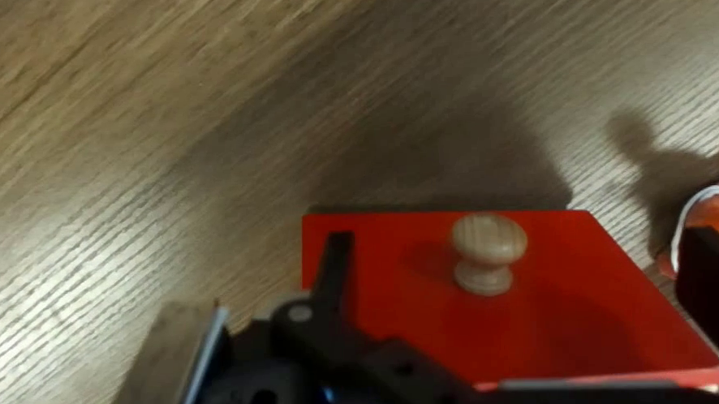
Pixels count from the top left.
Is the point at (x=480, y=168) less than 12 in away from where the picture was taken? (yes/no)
Yes.
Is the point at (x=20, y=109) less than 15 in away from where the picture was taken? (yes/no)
Yes.
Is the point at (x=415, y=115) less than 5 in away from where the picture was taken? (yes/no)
No.
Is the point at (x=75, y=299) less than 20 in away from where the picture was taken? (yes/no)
Yes.
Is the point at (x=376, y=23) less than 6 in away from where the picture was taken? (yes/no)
No.
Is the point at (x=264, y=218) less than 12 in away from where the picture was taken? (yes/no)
Yes.
